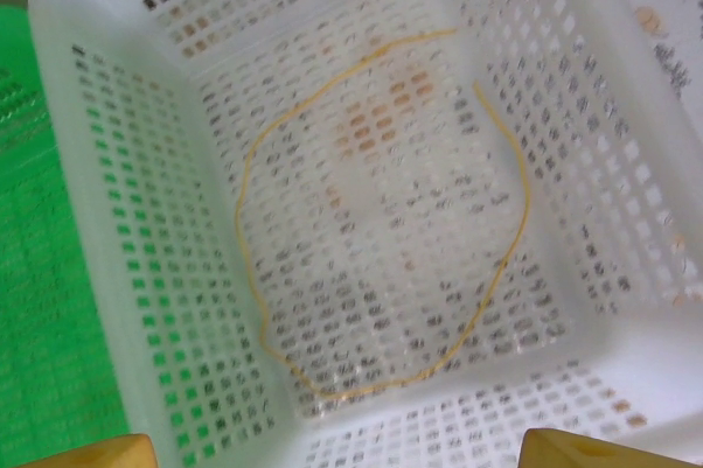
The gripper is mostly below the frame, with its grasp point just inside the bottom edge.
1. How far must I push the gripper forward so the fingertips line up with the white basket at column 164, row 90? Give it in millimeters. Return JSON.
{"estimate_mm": 273}
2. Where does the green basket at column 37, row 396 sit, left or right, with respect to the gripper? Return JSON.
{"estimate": "left"}
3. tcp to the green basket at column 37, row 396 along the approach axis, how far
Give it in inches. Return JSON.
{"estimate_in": 8.4}
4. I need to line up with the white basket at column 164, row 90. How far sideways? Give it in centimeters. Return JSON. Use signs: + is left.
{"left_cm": 11.7}
